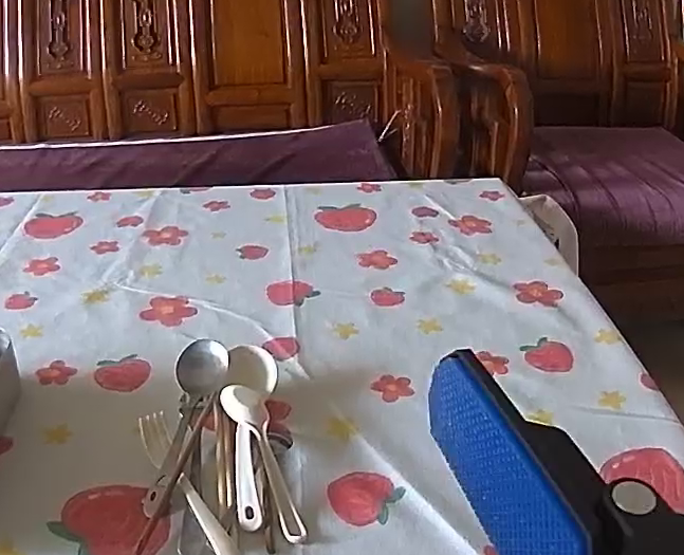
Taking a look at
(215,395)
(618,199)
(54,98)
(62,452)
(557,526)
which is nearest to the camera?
(557,526)

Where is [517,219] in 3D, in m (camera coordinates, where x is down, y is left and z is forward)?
(-0.068, -0.232, 0.831)

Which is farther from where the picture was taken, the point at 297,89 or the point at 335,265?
the point at 297,89

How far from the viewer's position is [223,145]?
1401 millimetres

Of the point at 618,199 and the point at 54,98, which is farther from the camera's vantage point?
the point at 54,98

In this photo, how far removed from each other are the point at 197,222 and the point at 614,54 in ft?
4.05

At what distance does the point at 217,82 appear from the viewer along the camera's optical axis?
4.795 ft

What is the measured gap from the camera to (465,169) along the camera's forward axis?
1156 mm

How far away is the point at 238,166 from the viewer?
1280 millimetres

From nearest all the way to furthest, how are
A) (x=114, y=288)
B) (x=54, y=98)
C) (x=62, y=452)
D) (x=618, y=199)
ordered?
(x=62, y=452) < (x=114, y=288) < (x=618, y=199) < (x=54, y=98)

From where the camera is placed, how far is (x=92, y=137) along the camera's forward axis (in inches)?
57.97

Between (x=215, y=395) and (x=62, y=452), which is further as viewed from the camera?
(x=215, y=395)

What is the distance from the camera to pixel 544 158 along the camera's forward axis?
1.27 metres

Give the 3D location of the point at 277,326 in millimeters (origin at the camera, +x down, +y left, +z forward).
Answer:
(46, 60, 619)

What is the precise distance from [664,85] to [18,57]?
167.7cm

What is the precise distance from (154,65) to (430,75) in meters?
0.76

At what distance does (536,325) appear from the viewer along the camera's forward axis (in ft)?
2.06

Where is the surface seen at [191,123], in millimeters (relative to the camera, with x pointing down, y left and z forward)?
(-365, 351, 1482)

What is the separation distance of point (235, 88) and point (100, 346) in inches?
40.53

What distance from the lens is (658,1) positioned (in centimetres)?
148.6

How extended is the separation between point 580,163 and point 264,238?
0.77 m

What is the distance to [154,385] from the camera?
0.53 metres

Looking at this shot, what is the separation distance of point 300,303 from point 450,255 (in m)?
0.20
